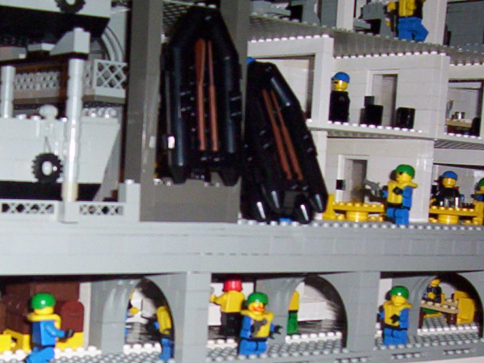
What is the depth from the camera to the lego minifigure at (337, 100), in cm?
91.0
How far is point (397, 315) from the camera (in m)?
0.834
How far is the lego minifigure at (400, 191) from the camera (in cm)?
83.5
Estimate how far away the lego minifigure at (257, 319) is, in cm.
76.2
